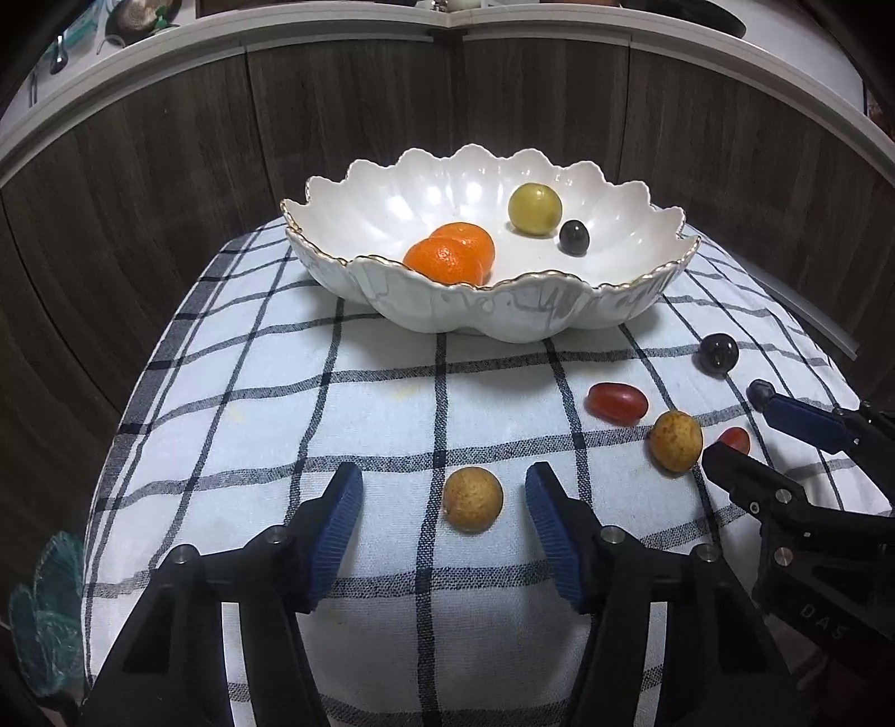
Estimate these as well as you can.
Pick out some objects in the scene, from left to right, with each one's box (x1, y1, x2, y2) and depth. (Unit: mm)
1. white scalloped bowl: [281, 145, 700, 343]; 245 mm
2. brown longan fruit: [442, 466, 503, 533]; 110 mm
3. green jujube fruit: [508, 182, 562, 236]; 248 mm
4. blueberry: [559, 220, 590, 256]; 238 mm
5. brown longan fruit: [648, 410, 703, 474]; 117 mm
6. blueberry: [699, 333, 739, 375]; 155 mm

